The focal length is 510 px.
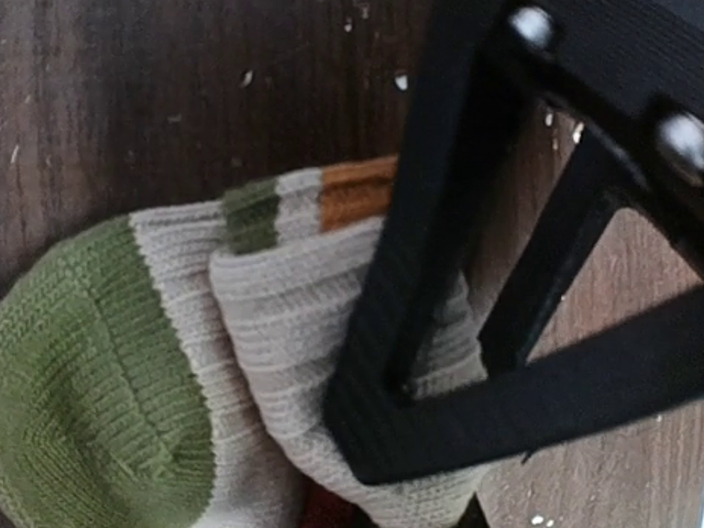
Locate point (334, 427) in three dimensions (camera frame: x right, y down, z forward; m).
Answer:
(-0.003, 0.026, 0.079)

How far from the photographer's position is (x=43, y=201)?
78mm

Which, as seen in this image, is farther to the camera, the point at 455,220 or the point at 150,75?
the point at 150,75

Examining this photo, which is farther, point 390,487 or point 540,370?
point 390,487

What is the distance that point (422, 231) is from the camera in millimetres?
65

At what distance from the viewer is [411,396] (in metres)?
0.072

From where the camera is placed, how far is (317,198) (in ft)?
0.281

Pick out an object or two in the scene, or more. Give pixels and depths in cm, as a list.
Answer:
- socks (111, 386): 7.9 cm
- table (94, 52): 8.0 cm

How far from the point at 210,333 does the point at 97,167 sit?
0.035 metres

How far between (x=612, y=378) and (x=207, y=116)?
8.0cm

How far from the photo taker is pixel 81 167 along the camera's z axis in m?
0.081

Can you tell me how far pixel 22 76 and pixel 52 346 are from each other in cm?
4.7

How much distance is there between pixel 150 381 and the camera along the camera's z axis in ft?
0.268

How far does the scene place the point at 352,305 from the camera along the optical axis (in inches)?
3.15

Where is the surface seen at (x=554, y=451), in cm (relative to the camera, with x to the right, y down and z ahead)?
(5.9, 5.6, 13.6)

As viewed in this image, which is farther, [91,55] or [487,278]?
[487,278]

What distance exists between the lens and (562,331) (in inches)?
5.33
